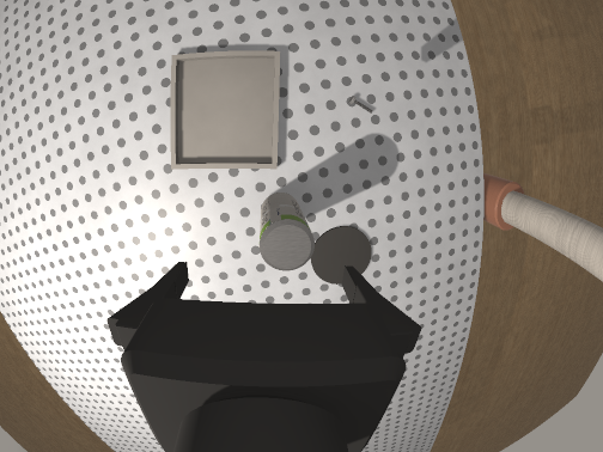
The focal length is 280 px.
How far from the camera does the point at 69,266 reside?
0.372m

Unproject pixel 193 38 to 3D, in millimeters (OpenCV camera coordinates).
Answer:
(-136, -253, 300)

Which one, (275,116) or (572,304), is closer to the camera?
(275,116)

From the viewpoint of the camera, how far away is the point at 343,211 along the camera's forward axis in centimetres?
40.2

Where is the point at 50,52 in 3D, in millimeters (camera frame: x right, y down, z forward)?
(-382, -287, 257)

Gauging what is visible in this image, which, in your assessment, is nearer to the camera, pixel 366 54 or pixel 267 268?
pixel 366 54

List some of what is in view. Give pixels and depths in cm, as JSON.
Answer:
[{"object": "tray", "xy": [225, 110], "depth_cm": 33.6}, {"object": "coaster", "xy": [340, 252], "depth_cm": 41.8}, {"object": "bolt", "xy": [353, 101], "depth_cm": 34.4}, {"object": "can", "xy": [285, 233], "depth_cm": 25.9}]

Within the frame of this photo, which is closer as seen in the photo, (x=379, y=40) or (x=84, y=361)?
(x=379, y=40)

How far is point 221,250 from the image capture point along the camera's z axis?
1.306 feet

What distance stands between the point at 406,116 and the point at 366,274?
248 millimetres

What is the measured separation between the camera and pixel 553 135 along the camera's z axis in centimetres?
109.1

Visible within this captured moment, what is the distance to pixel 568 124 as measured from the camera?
108.3 cm

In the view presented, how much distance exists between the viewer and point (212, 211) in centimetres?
37.8

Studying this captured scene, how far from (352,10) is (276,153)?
239 millimetres

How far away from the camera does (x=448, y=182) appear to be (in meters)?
0.408

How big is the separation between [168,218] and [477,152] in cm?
49.9

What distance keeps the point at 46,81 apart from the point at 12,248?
33.1 centimetres

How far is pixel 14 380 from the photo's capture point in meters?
1.206
